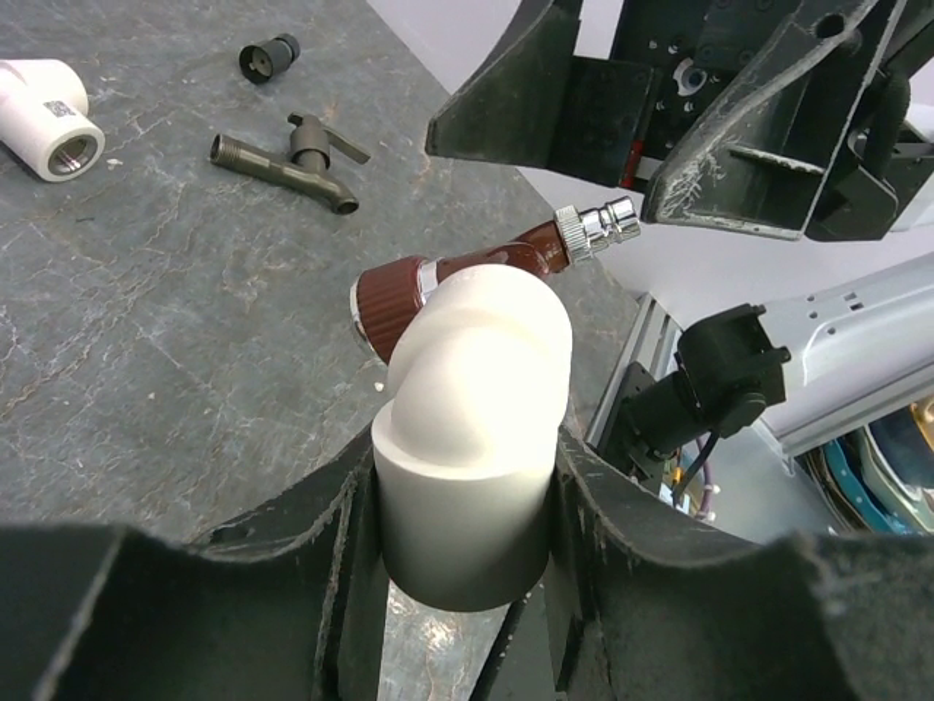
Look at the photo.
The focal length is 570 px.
quick depth q: does the white elbow fitting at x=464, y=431 need to go farther from the cam or closer to the cam to get to the faucet? Farther
To place the faucet at the white elbow fitting, which direction across the image would it travel, left or right? Right
Is the white elbow fitting too wide to fit between the fingers when they open to 8 centimeters? Answer yes or no. No
